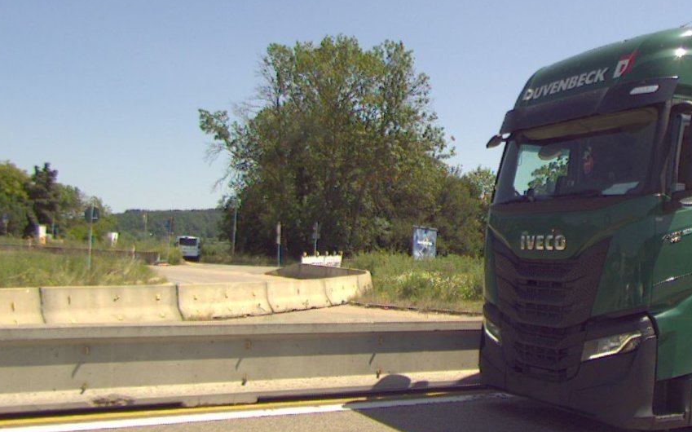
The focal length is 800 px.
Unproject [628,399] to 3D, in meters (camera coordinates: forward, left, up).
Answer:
(6.96, -2.56, -1.61)

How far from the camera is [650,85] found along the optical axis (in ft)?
23.7

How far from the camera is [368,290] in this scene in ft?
86.1

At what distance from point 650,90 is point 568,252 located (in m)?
1.70

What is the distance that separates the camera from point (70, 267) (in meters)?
30.8

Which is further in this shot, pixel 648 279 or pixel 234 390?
pixel 234 390

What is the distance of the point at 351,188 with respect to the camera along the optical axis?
68010 millimetres

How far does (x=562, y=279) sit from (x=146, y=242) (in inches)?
2018

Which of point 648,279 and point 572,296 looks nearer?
point 648,279

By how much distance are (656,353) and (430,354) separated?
10.0ft

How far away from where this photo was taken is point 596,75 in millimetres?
8047

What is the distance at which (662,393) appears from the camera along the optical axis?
21.5ft

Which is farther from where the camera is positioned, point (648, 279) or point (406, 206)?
point (406, 206)

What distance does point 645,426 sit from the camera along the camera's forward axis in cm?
701

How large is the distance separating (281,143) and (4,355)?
60.5 meters

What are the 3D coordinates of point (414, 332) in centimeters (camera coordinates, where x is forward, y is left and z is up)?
(911, -80, -129)

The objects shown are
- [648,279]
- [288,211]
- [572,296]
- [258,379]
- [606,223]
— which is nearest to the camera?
[648,279]

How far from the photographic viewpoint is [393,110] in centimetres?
6394

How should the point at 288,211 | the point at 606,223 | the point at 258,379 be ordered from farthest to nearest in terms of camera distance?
the point at 288,211
the point at 258,379
the point at 606,223

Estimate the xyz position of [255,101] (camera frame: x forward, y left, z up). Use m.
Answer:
(68.07, 7.16, 8.90)

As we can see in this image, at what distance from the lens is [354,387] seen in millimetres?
8920

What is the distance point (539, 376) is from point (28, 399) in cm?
479

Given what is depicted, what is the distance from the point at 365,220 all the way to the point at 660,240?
58.2 meters
